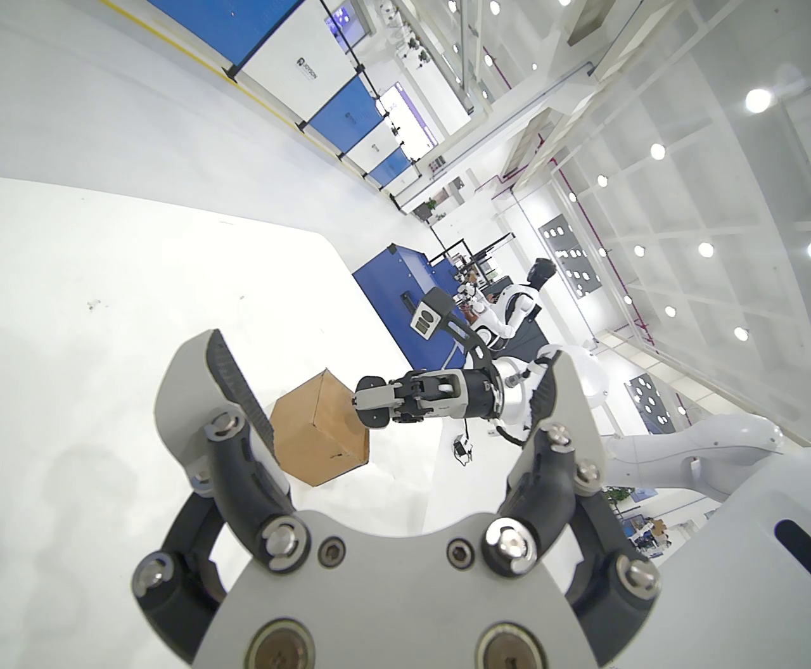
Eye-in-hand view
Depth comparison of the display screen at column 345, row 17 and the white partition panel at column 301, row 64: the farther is the display screen.
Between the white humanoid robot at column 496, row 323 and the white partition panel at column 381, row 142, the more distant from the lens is the white partition panel.
